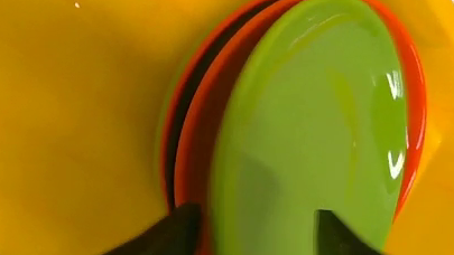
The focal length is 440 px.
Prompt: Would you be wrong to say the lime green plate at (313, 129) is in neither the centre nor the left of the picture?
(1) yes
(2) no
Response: 2

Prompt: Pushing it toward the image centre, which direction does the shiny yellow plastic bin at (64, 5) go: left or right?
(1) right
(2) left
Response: 1

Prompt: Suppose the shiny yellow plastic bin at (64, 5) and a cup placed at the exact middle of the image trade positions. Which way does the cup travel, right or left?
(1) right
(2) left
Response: 2

